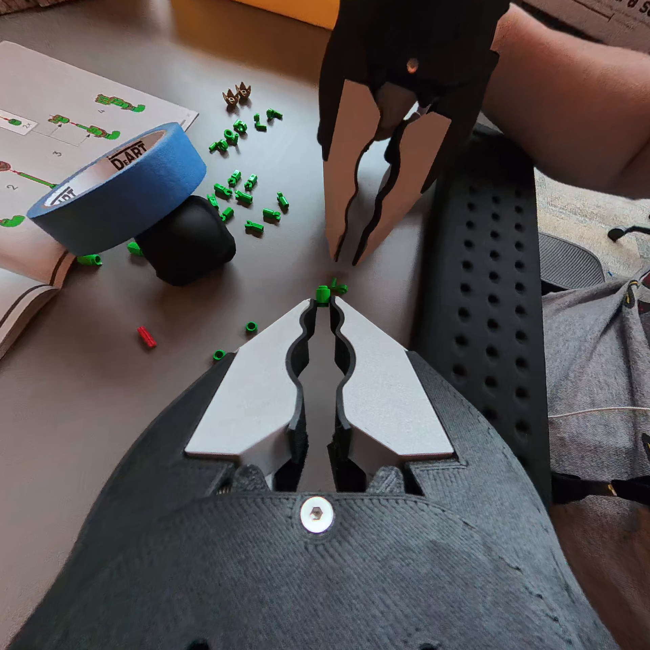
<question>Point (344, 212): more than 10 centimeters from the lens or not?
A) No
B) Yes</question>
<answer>B</answer>
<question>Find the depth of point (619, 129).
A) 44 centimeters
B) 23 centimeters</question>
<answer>B</answer>
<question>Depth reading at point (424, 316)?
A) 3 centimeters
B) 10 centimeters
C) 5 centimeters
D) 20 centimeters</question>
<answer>D</answer>
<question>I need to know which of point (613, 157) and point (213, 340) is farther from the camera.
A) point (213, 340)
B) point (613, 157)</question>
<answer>B</answer>
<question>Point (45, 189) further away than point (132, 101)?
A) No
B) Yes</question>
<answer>A</answer>
